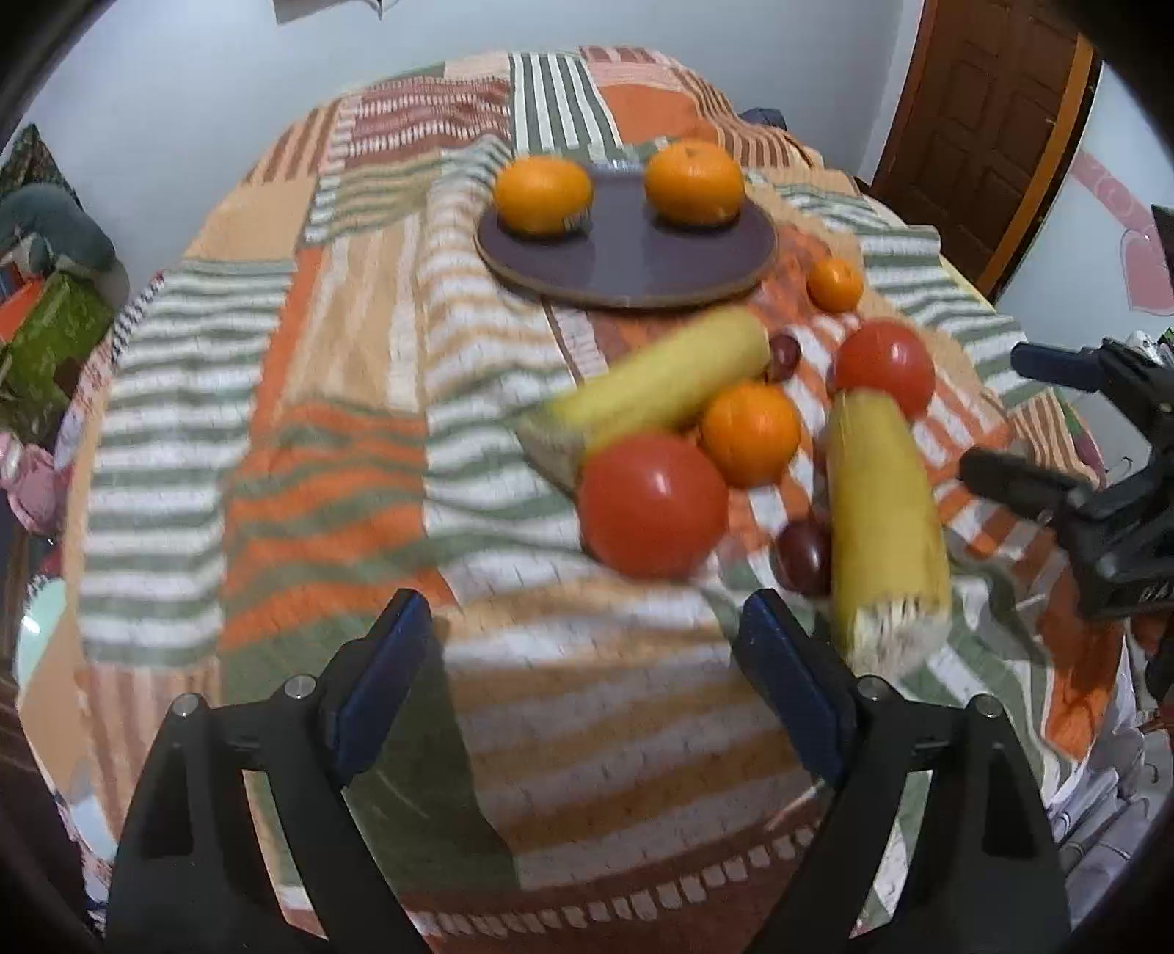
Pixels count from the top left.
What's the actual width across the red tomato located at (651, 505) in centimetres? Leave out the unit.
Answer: 4.3
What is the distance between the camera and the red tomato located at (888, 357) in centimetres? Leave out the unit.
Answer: 15.5
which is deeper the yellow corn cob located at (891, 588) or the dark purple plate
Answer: dark purple plate
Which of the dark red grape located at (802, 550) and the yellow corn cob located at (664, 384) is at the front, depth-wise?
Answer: dark red grape
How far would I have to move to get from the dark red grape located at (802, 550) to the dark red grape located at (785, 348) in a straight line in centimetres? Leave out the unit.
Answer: 10.2
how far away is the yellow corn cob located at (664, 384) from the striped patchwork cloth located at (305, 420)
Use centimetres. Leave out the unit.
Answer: 15.4
